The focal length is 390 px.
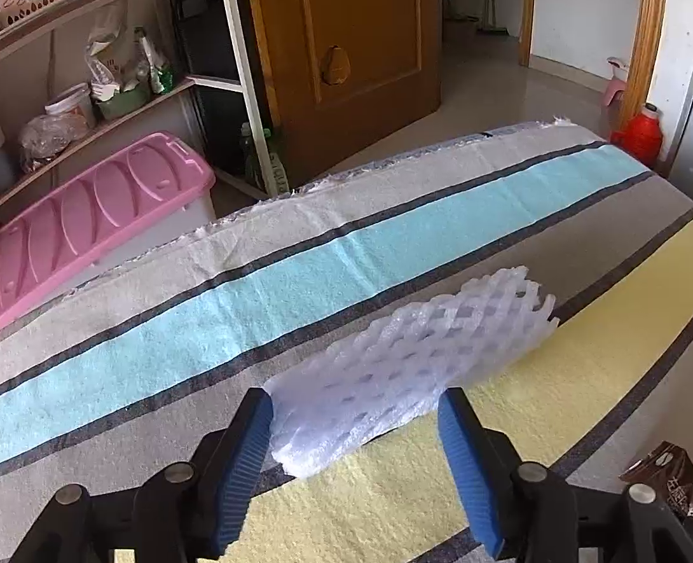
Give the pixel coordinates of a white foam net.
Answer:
[413,366]

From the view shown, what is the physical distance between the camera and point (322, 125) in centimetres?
110.0

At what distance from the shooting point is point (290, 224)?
21.3 centimetres

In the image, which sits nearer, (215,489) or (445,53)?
(215,489)

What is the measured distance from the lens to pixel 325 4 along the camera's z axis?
2.838 ft

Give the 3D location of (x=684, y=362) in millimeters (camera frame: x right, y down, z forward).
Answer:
(159, 37, 129)

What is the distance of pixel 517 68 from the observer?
6.552 feet

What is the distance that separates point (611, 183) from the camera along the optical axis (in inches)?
8.90

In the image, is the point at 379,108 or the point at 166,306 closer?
the point at 166,306

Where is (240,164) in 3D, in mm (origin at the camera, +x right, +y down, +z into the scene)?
(-307, -337, 1062)

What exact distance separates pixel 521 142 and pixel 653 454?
0.765 ft

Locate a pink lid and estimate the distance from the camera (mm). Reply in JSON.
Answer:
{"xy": [88, 226], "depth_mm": 586}

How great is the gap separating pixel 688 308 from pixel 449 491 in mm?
163

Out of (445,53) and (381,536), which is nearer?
(381,536)

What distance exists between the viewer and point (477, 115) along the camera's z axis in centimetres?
145.9

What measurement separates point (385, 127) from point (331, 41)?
417 millimetres

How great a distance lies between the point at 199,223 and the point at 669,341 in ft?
2.250

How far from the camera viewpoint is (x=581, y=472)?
0.110 meters

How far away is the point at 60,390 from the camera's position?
0.151 m
